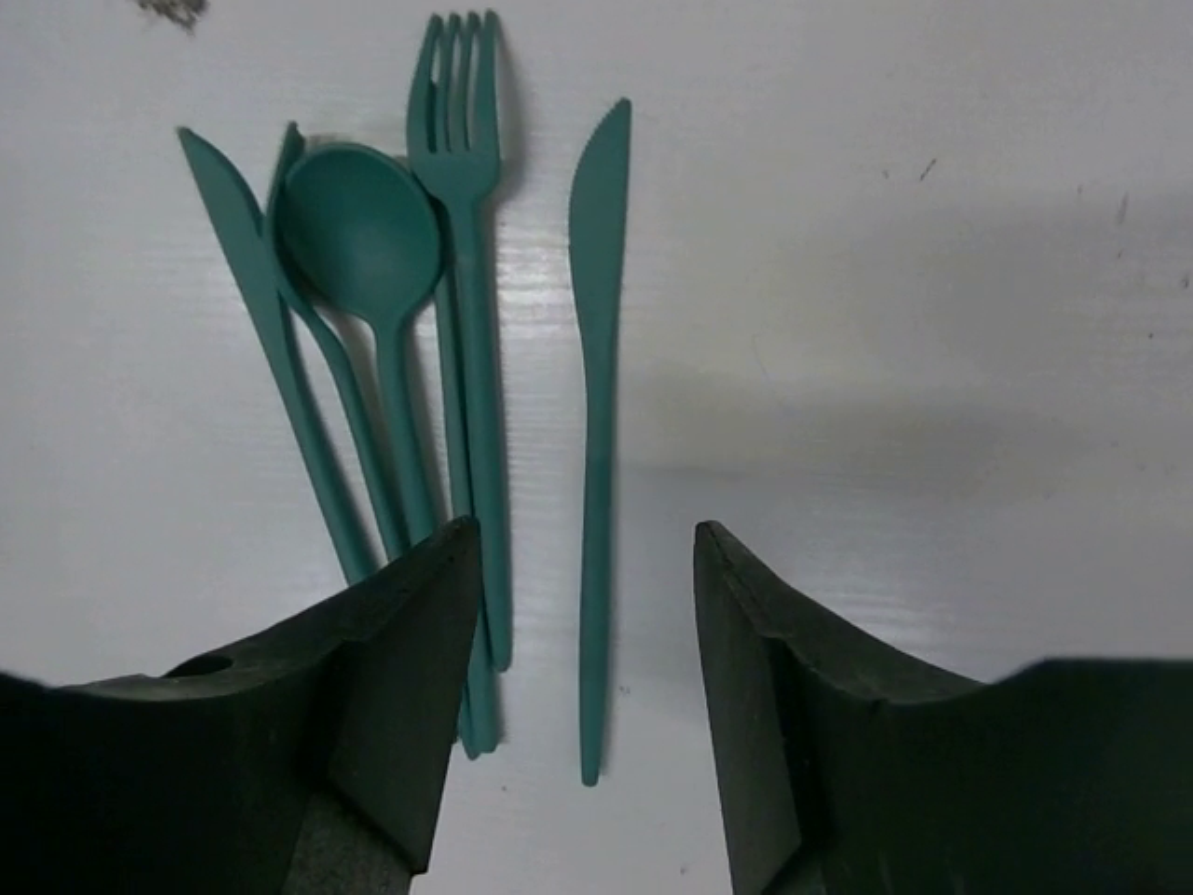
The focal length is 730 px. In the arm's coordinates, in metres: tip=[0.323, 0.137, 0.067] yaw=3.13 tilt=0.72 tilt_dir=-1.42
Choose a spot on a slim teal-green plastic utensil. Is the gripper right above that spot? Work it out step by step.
Slim teal-green plastic utensil: pixel (603, 172)
Spot straight below the gripper: (621, 480)
Error right in the image ≈ -0.004 m
Error up in the image ≈ 0.081 m
Image right, in the arm's axes = (cos(yaw), sin(yaw)) = (cos(3.13), sin(3.13)) = (-1.000, 0.012)
Image up, in the arm's axes = (-sin(yaw), cos(yaw)) = (-0.012, -1.000)
Move = error right × image right + error up × image up = -0.004 × (-1.000, 0.012) + 0.081 × (-0.012, -1.000) = (0.003, -0.081) m
Target = tip + move = (0.323, 0.137) + (0.003, -0.081) = (0.326, 0.056) m
Distance to move = √(0.003² + (-0.081)²) = 0.081 m
Lined up (within 0.02 m)? 0.081 ≥ 0.02, so no
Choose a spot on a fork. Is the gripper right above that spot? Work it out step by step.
Fork: pixel (453, 150)
Spot straight below the gripper: (621, 480)
Error right in the image ≈ -0.040 m
Error up in the image ≈ 0.086 m
Image right, in the arm's axes = (cos(yaw), sin(yaw)) = (cos(3.13), sin(3.13)) = (-1.000, 0.012)
Image up, in the arm's axes = (-sin(yaw), cos(yaw)) = (-0.012, -1.000)
Move = error right × image right + error up × image up = -0.040 × (-1.000, 0.012) + 0.086 × (-0.012, -1.000) = (0.039, -0.086) m
Target = tip + move = (0.323, 0.137) + (0.039, -0.086) = (0.362, 0.051) m
Distance to move = √(0.039² + (-0.086)²) = 0.094 m
Lined up (within 0.02 m)? 0.094 ≥ 0.02, so no
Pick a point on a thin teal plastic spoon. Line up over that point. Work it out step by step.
Thin teal plastic spoon: pixel (329, 344)
Spot straight below the gripper: (621, 480)
Error right in the image ≈ -0.077 m
Error up in the image ≈ 0.037 m
Image right, in the arm's axes = (cos(yaw), sin(yaw)) = (cos(3.13), sin(3.13)) = (-1.000, 0.012)
Image up, in the arm's axes = (-sin(yaw), cos(yaw)) = (-0.012, -1.000)
Move = error right × image right + error up × image up = -0.077 × (-1.000, 0.012) + 0.037 × (-0.012, -1.000) = (0.077, -0.038) m
Target = tip + move = (0.323, 0.137) + (0.077, -0.038) = (0.400, 0.099) m
Distance to move = √(0.077² + (-0.038)²) = 0.086 m
Lined up before moving (within 0.02 m)? 0.086 ≥ 0.02, so no
